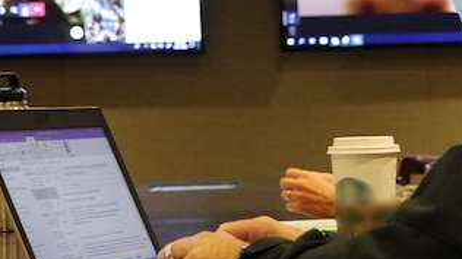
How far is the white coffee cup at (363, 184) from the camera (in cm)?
162.0
